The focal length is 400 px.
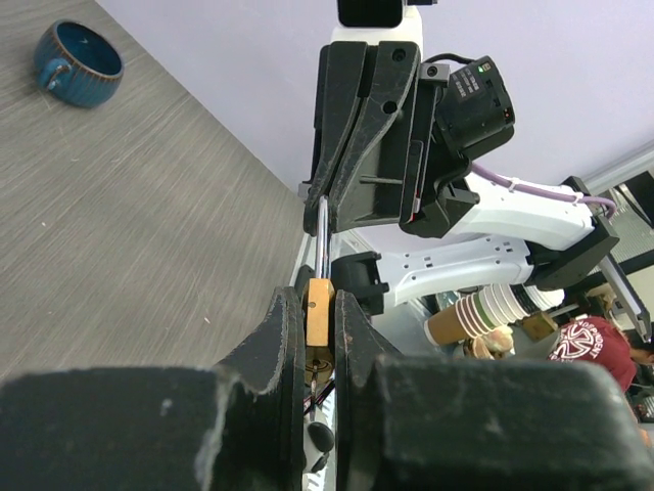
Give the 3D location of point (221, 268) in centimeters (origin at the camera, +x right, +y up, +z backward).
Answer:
(-14.3, -2.8, -53.7)

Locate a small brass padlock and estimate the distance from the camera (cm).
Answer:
[319, 317], 12.3 cm

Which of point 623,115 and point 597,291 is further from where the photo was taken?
point 597,291

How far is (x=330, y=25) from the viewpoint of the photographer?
62.0 centimetres

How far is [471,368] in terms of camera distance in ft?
0.113

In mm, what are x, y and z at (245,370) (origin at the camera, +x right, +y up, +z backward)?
(-15, -23, -75)

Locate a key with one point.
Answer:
(315, 374)

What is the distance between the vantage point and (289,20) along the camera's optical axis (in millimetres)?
623

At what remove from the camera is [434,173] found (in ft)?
1.073

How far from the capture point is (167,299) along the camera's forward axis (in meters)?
0.452

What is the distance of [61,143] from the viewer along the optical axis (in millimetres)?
444

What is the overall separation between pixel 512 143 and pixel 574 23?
0.195m

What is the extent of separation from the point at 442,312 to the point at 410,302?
7.6 centimetres

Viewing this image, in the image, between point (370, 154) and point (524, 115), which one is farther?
point (524, 115)

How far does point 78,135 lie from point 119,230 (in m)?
0.128

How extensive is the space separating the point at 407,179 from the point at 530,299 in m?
0.646

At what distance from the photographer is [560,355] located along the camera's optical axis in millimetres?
2167

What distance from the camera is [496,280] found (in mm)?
516
